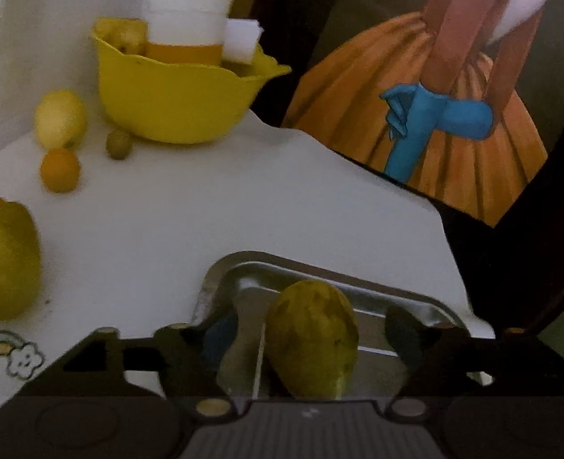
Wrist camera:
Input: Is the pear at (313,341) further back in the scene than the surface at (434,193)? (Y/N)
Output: N
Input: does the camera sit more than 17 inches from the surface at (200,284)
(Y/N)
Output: N
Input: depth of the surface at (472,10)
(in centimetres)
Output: ~45.9 centimetres
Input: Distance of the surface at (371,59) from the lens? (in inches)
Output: ~22.3 inches
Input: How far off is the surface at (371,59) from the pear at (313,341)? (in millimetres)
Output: ~581 millimetres
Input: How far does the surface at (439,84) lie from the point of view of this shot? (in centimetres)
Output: ~56.6 centimetres
